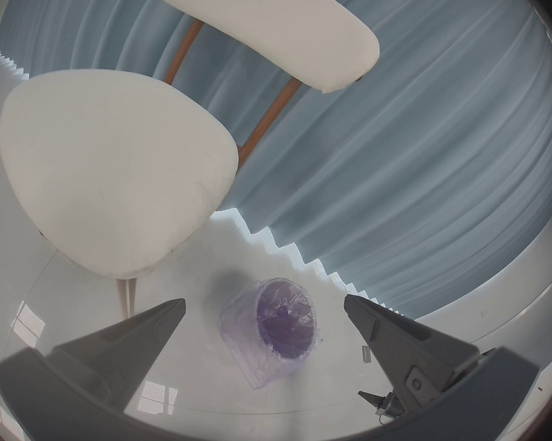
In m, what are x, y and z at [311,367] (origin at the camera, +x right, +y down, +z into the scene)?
(0.168, 0.654, 0.615)

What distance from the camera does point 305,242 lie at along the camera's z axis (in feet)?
3.067

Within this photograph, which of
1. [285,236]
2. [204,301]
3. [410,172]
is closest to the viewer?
[204,301]

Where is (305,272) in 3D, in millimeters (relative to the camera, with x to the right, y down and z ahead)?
(175, 302, 970)

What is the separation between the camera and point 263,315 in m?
0.473

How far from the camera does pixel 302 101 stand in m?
0.423

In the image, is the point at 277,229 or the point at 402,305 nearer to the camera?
the point at 277,229

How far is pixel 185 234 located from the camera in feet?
0.518

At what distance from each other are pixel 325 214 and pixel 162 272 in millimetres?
649

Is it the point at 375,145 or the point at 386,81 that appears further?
the point at 375,145

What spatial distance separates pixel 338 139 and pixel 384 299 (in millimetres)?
1428

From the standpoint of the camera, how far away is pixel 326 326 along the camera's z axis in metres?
0.829

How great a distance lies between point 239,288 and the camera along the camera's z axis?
636 mm

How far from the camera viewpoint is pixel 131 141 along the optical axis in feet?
0.480

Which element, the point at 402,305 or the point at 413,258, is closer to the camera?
the point at 413,258

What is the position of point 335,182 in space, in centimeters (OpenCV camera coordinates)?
(23.7, -15.0, 65.8)

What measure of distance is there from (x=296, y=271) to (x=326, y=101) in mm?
803

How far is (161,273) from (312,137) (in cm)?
69.0

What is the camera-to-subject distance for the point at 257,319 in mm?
354

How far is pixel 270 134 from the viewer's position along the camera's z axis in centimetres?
50.0

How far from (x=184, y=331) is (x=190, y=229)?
0.453 metres

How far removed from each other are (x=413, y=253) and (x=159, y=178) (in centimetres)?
124.5

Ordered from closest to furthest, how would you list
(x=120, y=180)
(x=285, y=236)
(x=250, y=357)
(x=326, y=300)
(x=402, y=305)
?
(x=120, y=180) < (x=250, y=357) < (x=285, y=236) < (x=326, y=300) < (x=402, y=305)
